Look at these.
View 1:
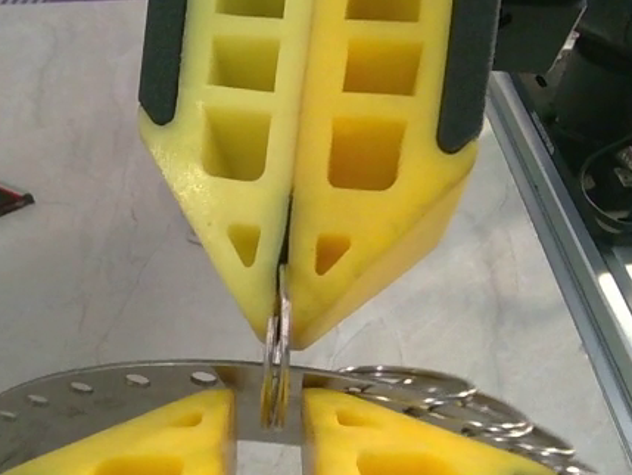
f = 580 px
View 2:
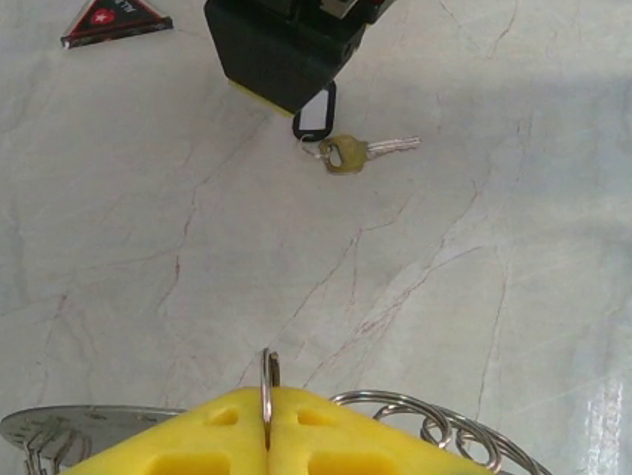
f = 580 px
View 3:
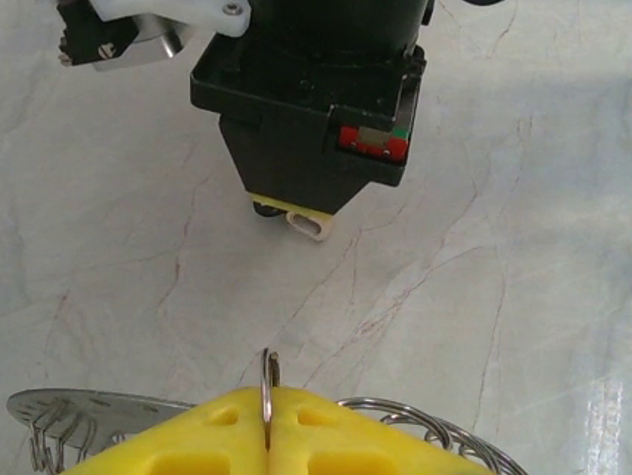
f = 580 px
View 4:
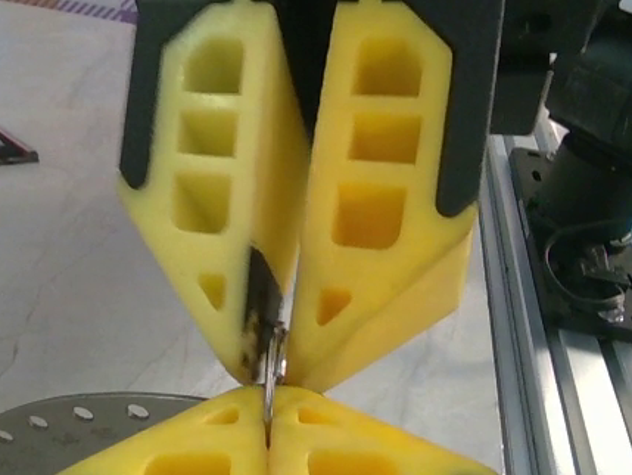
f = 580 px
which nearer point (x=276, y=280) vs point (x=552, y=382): Point (x=276, y=280).
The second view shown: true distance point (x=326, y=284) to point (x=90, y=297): 4.3 in.
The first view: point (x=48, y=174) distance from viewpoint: 15.0 in.
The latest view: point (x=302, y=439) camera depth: 2.9 in.
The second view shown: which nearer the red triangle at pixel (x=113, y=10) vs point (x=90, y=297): Point (x=90, y=297).
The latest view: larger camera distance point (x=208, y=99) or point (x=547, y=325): Point (x=547, y=325).
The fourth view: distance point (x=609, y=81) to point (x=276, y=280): 11.6 in.
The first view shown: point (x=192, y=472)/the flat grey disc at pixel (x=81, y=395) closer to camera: Point (x=192, y=472).
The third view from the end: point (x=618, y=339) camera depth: 10.2 in.
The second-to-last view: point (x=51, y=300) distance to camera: 10.3 in.
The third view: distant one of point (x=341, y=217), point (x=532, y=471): Point (x=341, y=217).
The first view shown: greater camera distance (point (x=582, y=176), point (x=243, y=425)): Point (x=582, y=176).
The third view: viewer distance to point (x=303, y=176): 8.3 in.
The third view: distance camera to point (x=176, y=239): 11.0 in.
